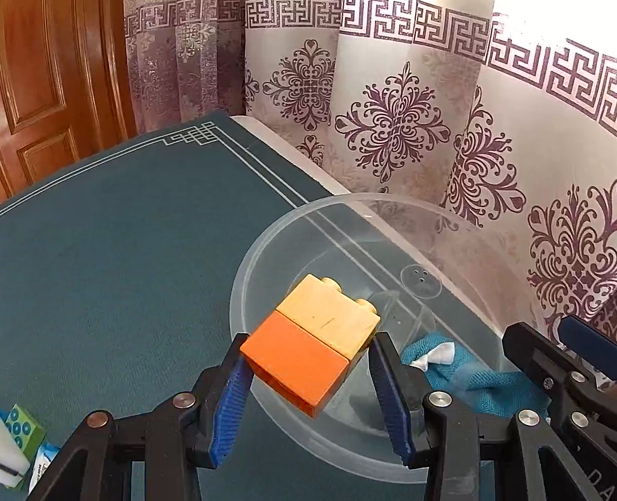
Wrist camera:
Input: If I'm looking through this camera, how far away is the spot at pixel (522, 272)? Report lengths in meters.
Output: 0.213 meters.
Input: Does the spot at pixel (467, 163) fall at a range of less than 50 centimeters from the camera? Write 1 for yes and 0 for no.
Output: 1
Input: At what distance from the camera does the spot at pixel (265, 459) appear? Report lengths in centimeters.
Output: 14.3 centimeters.
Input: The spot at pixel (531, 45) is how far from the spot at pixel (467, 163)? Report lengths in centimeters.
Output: 12.0 centimeters.
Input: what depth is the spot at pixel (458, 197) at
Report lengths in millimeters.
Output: 252 millimeters.
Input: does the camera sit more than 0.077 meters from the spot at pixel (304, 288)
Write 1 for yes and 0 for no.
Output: 1
